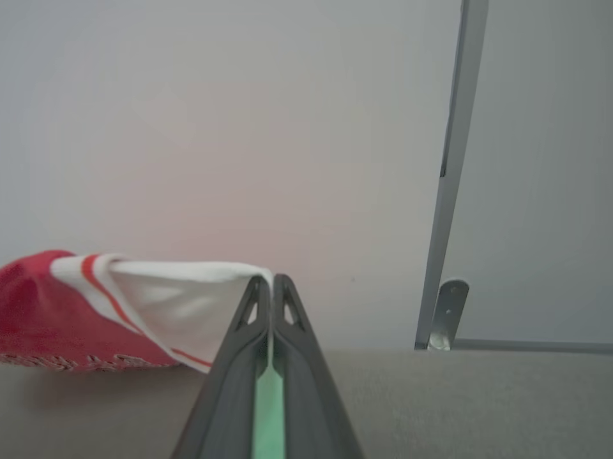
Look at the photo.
> Find the metal post and give the pixel.
(451, 173)
> Report the depth value at the surface at (362, 76).
The surface at (362, 76) sits about 13.5 in away.
> If I'm looking through this camera, how far away is the surface at (494, 83)?
Estimated at 14.0 in.
